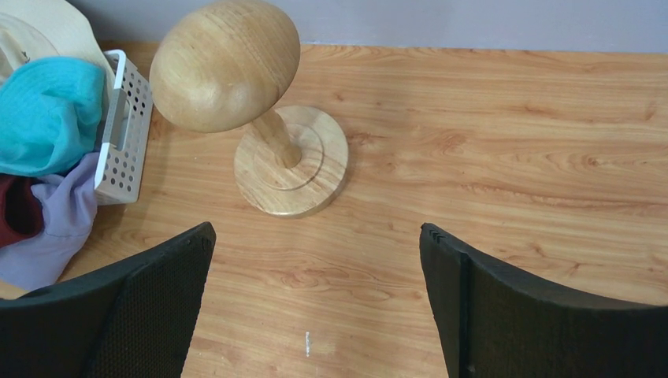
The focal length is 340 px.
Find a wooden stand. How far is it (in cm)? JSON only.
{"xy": [226, 62], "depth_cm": 23.7}
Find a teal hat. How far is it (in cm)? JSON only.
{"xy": [52, 104], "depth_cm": 42.3}
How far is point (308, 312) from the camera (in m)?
0.394
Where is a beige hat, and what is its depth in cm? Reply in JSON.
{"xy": [45, 27], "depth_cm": 48.2}
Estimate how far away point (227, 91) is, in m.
0.235
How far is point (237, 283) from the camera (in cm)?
42.0
